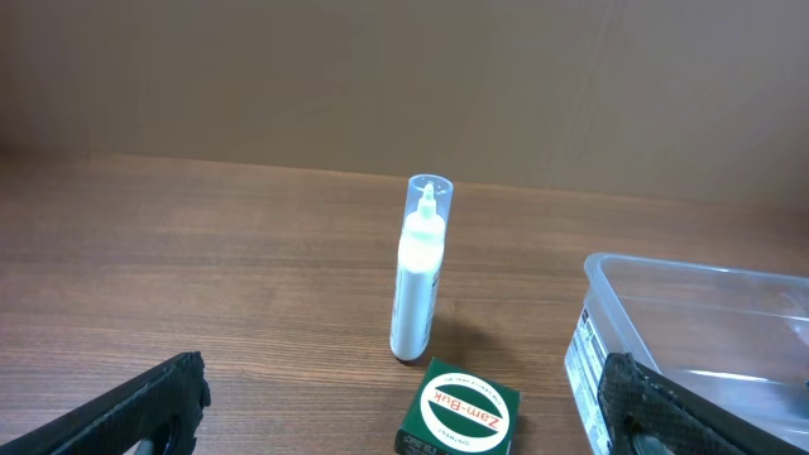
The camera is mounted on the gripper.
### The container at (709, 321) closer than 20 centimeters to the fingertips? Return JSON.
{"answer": false}

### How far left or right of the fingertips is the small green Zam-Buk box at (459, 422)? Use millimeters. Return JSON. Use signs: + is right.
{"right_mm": 34}

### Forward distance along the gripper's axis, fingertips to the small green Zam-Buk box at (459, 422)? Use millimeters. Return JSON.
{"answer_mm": 102}

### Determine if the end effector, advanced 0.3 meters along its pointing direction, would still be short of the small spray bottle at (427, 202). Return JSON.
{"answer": false}

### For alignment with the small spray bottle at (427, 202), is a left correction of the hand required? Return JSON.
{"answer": false}

